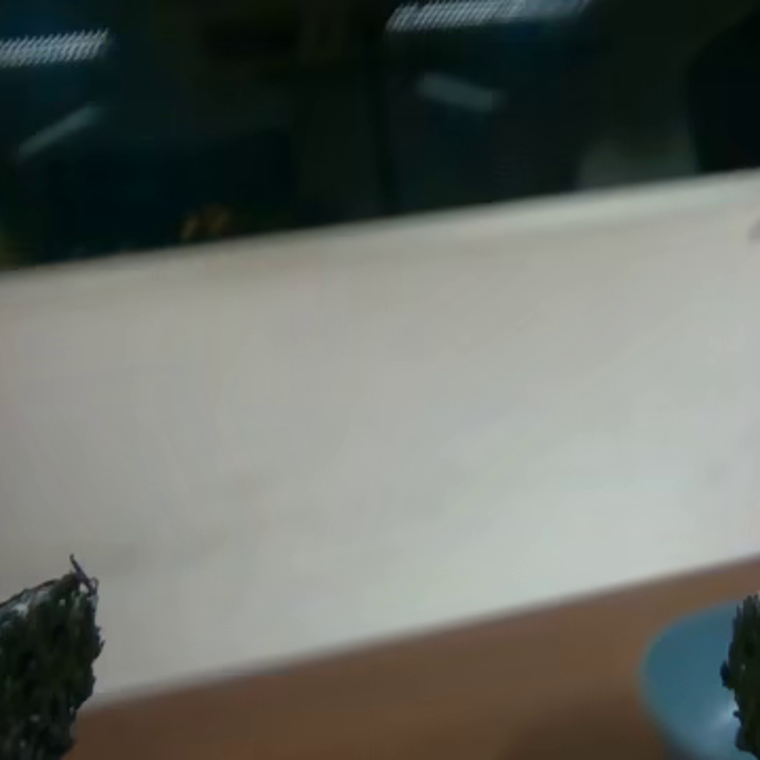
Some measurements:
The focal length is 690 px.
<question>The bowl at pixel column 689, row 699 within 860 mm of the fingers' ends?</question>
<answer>yep</answer>
